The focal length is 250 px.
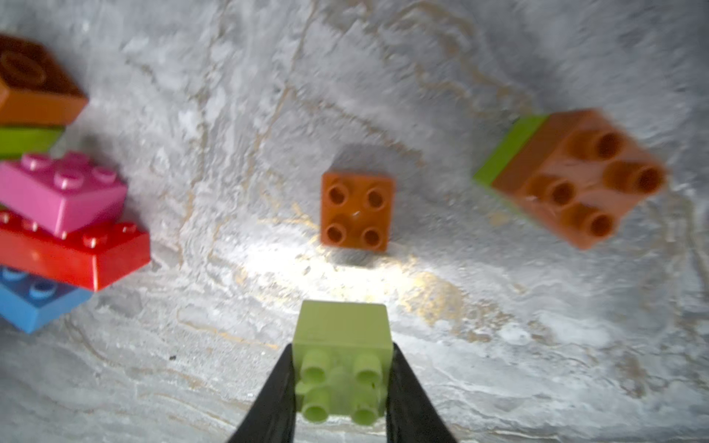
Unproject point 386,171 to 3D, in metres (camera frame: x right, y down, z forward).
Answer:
(0.021, -0.021, 0.122)

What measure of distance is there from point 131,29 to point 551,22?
18.5 centimetres

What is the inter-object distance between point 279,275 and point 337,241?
5.2 cm

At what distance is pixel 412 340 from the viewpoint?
14.6 centimetres

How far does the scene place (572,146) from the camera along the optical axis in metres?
0.077

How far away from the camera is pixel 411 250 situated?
13.2cm

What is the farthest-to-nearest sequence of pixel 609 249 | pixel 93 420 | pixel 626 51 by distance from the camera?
pixel 93 420 > pixel 609 249 > pixel 626 51

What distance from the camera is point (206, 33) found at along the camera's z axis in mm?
114

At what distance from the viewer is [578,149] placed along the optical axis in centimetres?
7.6

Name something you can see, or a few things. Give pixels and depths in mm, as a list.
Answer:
- lime green brick (341, 330): 87 mm
- orange brick (358, 210): 109 mm

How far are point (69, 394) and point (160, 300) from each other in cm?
12.8

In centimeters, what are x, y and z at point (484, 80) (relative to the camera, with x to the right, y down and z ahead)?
(6.1, -5.5, 10.8)

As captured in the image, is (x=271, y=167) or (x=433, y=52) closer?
(x=433, y=52)

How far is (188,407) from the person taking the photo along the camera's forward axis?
0.594ft

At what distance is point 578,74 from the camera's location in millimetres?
103

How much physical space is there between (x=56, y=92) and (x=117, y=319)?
130mm

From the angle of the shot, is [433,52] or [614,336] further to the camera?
[614,336]

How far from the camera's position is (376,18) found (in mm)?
106
